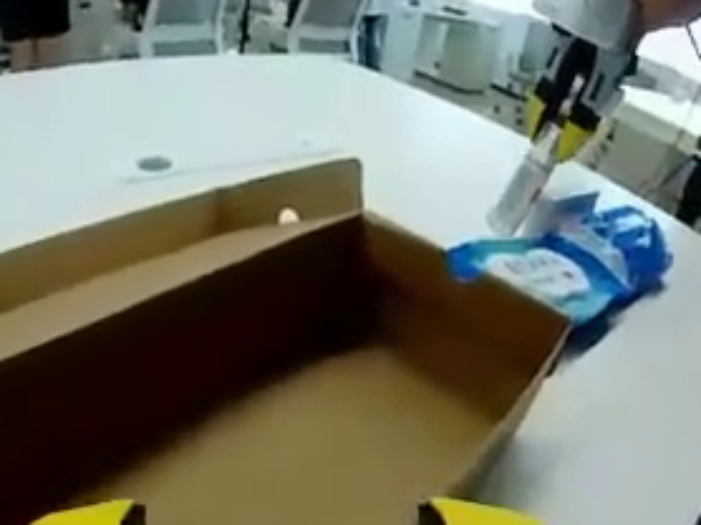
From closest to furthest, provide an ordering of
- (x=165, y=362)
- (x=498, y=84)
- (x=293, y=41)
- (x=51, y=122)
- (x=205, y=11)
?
(x=165, y=362), (x=51, y=122), (x=205, y=11), (x=293, y=41), (x=498, y=84)

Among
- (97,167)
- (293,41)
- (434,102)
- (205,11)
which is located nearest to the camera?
(97,167)

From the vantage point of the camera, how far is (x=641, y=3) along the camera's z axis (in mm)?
362

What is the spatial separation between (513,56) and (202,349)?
15.742 ft

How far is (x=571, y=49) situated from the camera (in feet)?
1.412

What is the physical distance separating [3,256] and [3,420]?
6.13 inches

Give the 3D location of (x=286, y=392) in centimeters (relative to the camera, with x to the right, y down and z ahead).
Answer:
(-3.8, 7.9, 31.6)

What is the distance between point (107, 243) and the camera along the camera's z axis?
1.217 feet

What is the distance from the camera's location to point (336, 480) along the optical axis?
26.7 centimetres

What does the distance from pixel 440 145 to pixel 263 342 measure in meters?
0.564

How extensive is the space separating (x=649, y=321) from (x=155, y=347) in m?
0.453

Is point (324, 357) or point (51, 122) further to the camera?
point (51, 122)

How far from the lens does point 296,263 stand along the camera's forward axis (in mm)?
316

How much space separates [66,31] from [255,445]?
2.889 m

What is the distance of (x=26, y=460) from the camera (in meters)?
0.217

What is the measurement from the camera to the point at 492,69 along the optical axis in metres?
4.481

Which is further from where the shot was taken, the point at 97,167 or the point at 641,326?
the point at 97,167

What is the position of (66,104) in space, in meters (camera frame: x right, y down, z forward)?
(-0.437, -0.251, 0.723)

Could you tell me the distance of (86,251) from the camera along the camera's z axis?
0.359m

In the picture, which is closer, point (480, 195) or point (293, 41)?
point (480, 195)

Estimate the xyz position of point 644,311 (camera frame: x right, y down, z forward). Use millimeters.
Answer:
(303, 48, 486)

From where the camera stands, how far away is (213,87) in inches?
35.00

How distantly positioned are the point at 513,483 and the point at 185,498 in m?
0.186
